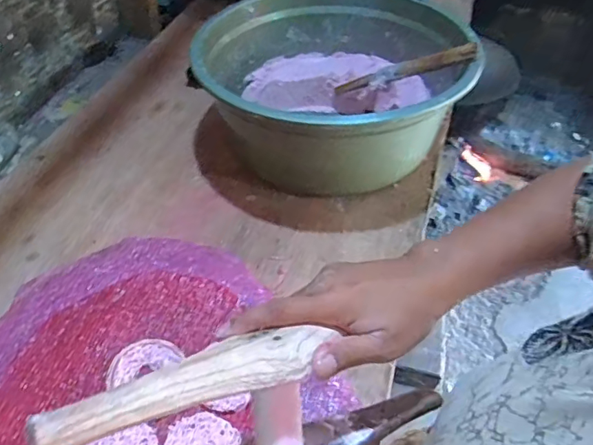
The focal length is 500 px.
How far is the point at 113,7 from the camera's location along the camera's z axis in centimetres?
114.1

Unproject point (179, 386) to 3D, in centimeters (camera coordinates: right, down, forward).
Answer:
(-6.6, 9.0, 28.2)

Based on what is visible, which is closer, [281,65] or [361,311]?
[361,311]

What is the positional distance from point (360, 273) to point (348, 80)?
57.2 centimetres

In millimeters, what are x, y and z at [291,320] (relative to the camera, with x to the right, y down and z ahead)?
(-5, 65, 346)

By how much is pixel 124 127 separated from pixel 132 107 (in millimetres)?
51

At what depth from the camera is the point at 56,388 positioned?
545 millimetres

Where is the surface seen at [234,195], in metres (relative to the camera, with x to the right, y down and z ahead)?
(-0.097, -0.043, 0.766)

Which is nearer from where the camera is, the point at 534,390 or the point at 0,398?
the point at 534,390

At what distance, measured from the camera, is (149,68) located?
3.158 feet

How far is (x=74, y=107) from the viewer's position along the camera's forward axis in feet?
3.434

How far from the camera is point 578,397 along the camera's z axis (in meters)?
0.286

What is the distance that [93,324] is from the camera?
0.596m

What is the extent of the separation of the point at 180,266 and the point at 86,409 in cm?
40.3

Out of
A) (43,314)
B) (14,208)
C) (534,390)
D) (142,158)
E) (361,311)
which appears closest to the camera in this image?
(534,390)

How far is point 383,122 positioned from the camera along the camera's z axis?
0.616 metres

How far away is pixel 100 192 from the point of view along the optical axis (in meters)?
0.755

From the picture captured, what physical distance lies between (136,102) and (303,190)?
0.391 meters

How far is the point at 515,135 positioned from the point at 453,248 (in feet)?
6.567

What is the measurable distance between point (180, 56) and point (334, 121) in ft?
1.659

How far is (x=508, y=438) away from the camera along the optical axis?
30.7 cm

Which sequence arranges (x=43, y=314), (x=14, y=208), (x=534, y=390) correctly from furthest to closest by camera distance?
(x=14, y=208) > (x=43, y=314) > (x=534, y=390)

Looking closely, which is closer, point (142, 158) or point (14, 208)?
point (14, 208)
